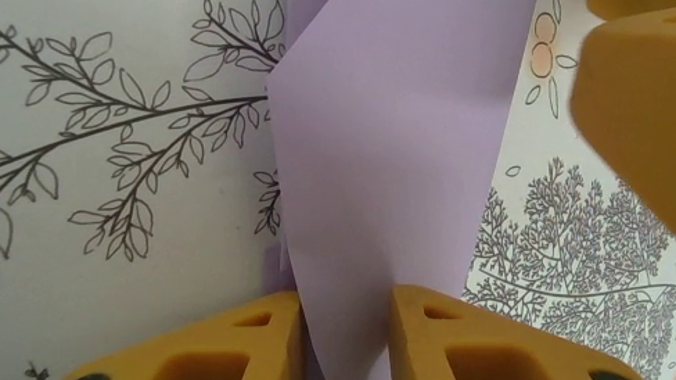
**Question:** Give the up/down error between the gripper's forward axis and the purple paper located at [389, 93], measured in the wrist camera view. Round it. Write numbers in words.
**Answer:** four centimetres up

